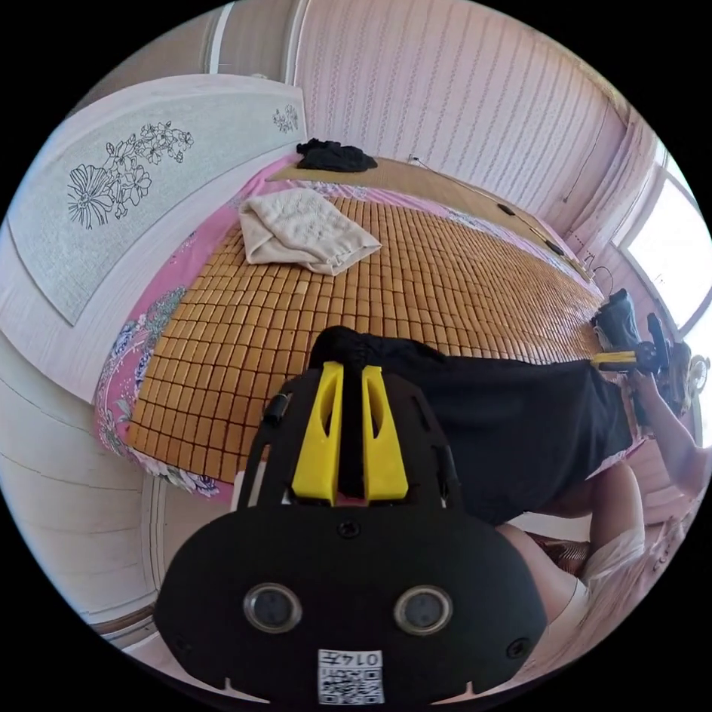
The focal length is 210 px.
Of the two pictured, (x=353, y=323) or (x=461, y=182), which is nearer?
(x=353, y=323)

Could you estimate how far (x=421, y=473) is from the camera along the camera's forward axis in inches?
2.53

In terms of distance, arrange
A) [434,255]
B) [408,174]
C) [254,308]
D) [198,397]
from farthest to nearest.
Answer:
1. [408,174]
2. [434,255]
3. [254,308]
4. [198,397]

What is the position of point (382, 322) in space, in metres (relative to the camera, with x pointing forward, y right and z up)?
(0.429, 0.053, 0.068)

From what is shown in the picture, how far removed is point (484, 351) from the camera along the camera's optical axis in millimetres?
436

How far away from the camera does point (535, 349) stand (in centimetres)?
47.8

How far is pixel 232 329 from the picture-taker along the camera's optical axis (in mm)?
375

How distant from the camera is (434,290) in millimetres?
513

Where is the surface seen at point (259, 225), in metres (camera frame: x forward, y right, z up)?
(0.474, -0.257, 0.351)

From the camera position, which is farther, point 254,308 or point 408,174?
point 408,174

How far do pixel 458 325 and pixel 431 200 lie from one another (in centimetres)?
87.7

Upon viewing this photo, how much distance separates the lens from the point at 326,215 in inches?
21.74

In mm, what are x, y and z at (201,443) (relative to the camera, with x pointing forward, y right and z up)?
(269, -249, -138)

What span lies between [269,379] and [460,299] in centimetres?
49.7

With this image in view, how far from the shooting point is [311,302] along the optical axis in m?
0.430

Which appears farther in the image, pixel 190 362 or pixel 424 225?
pixel 424 225

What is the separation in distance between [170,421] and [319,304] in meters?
0.365

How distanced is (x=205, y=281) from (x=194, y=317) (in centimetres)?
11.6

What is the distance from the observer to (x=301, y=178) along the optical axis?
2.806 ft

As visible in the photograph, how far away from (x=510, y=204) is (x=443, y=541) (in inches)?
98.45

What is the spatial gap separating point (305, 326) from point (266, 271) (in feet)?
0.643

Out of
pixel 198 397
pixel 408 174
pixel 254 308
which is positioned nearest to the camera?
pixel 198 397

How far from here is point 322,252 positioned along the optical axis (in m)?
0.471
